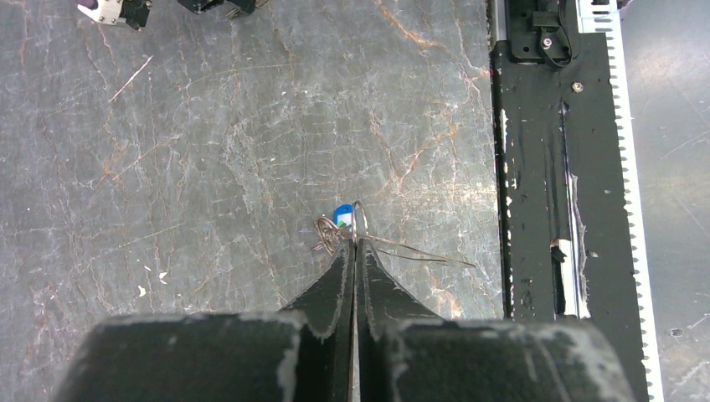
- What's the camera's distance to the spot at pixel (273, 104)?
[A] 8.5 cm
[B] 38.2 cm
[C] 4.0 cm
[D] 18.0 cm
- B
- What depth would a depth sensor at the camera report for the spot at pixel (44, 186)?
[A] 37.8 cm
[B] 104.7 cm
[C] 62.9 cm
- A
- Tell me how far into the scene the spot at pixel (527, 284) sits, measured from the camera.
[A] 20.1 cm
[B] 33.8 cm
- B
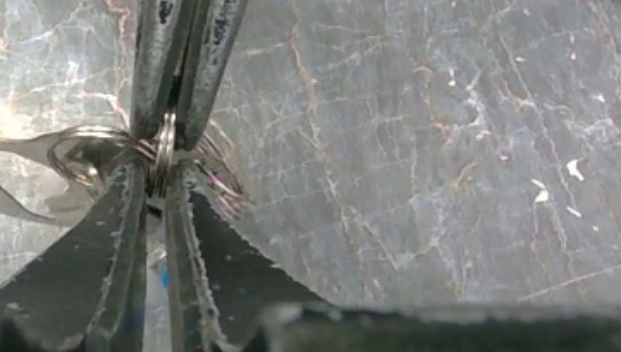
- What's the camera's distance to the spot at pixel (549, 186)?
[A] 41.2 cm
[B] 68.6 cm
- A
- What depth would a depth sensor at the camera report for the spot at pixel (358, 244)?
[A] 37.5 cm
[B] 18.7 cm
- A
- Tell me how far into the scene the spot at pixel (33, 205) sits, measured from the camera.
[A] 55.8 cm
[B] 156.4 cm
[C] 93.4 cm
[D] 33.4 cm
- D
